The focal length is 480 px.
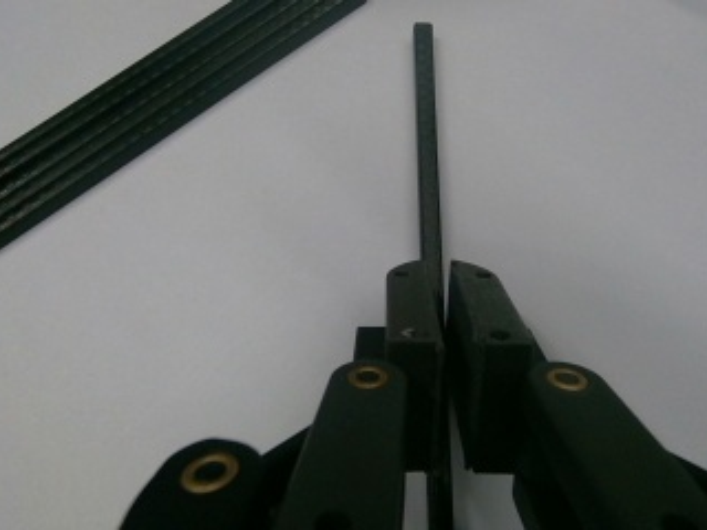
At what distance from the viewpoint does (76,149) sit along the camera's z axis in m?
0.152

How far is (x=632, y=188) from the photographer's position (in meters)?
0.122

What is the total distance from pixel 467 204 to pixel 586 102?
0.051 metres

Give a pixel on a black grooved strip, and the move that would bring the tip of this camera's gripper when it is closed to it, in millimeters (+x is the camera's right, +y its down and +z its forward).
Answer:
(89, 133), offset (-98, -47, 42)

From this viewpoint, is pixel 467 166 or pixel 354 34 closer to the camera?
pixel 467 166

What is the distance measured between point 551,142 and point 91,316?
0.133m

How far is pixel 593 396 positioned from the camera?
62 millimetres

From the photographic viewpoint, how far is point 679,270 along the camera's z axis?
11.1 cm

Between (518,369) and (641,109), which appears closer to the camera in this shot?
(518,369)

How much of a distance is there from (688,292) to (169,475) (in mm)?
115

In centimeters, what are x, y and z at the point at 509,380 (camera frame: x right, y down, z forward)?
(2.3, 1.7, 7.0)

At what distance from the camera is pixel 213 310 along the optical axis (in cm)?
12.5

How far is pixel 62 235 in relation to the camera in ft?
0.469

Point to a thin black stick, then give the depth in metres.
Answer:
(427,144), 0.135 metres

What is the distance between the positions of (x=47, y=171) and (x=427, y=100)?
115 mm

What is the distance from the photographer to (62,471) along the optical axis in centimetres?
11.3

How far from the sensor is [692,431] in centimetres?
9.6

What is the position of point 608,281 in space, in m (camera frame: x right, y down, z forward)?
(0.062, 0.004, 0.112)

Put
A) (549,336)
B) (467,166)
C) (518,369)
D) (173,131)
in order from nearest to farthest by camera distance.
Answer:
(518,369) < (549,336) < (467,166) < (173,131)
